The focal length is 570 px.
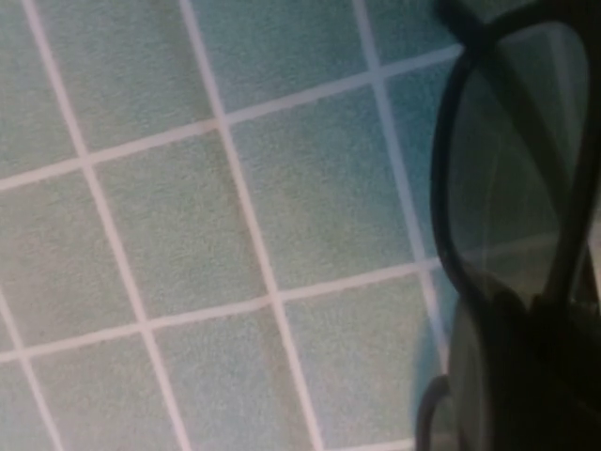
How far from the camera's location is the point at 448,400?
163mm

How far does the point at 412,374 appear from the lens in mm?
163

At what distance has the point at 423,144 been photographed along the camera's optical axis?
0.149m

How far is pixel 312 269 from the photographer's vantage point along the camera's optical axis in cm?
16.1

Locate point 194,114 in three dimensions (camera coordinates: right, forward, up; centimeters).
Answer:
(-2.8, 15.6, 3.4)

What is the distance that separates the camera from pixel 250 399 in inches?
6.80

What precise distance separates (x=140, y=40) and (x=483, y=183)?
9.8 centimetres

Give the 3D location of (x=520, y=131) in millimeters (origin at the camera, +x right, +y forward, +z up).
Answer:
(56, 145, 27)

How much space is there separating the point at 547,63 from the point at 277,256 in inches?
3.34

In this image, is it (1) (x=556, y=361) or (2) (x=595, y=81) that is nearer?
(1) (x=556, y=361)

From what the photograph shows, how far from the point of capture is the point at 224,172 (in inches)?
6.23

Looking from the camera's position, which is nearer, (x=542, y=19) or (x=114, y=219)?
(x=542, y=19)

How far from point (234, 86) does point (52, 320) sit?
0.091 m

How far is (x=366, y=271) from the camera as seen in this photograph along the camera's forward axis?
0.521 ft

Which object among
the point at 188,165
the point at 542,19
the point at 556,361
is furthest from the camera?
the point at 188,165

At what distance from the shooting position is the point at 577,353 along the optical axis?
9.5 centimetres

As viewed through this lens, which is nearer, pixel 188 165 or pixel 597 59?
pixel 597 59

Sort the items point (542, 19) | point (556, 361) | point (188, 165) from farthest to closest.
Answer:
point (188, 165) → point (542, 19) → point (556, 361)

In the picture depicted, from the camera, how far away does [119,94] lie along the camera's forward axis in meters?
0.158

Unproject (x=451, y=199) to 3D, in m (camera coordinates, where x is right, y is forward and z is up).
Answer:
(0.040, 0.151, 0.010)

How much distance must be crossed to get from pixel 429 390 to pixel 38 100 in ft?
0.452

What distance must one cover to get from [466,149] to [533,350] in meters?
0.072

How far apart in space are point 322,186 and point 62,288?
85 mm
